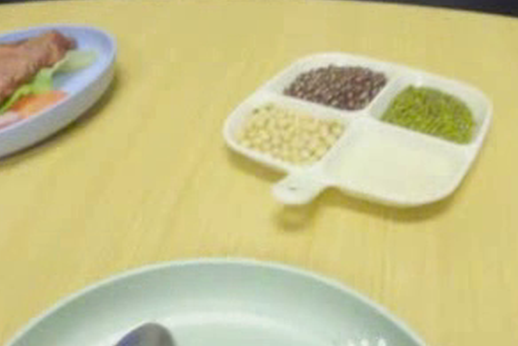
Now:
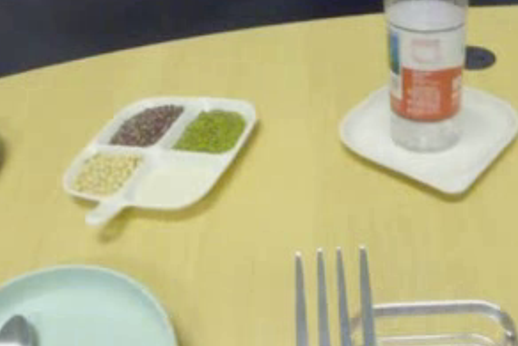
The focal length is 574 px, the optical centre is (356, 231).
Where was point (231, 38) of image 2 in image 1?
[413, 13]
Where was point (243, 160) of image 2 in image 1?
[481, 159]
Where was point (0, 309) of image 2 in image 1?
[127, 306]
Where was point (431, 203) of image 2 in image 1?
out of view
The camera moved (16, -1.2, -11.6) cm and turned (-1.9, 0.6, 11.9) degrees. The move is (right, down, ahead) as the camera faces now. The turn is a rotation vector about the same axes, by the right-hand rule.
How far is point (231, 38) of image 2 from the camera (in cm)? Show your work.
In image 1: (413, 13)
Lens distortion: too large to triangulate
Depth ≈ 69.8 cm
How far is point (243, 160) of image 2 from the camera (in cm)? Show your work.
In image 1: (481, 159)
Lens distortion: too large to triangulate
Depth ≈ 49.4 cm
